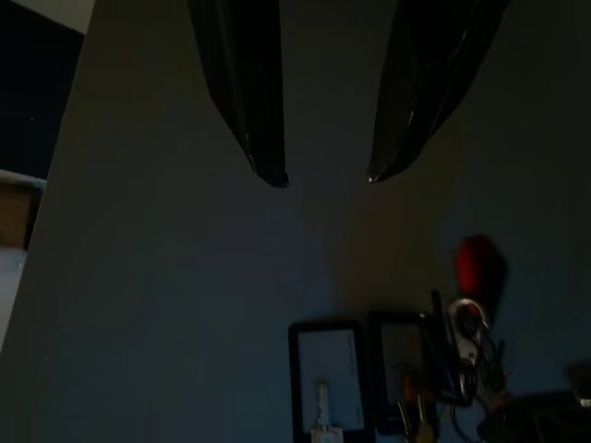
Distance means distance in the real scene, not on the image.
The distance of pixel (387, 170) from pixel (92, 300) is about 0.269 meters.
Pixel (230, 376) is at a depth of 0.290 meters.
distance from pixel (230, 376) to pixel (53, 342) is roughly 0.133 meters
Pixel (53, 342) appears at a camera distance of 0.267 meters.
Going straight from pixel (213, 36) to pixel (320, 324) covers 0.283 meters.
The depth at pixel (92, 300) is 0.284 meters.
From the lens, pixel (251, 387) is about 0.291 meters away.
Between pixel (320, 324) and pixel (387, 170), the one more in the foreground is pixel (387, 170).
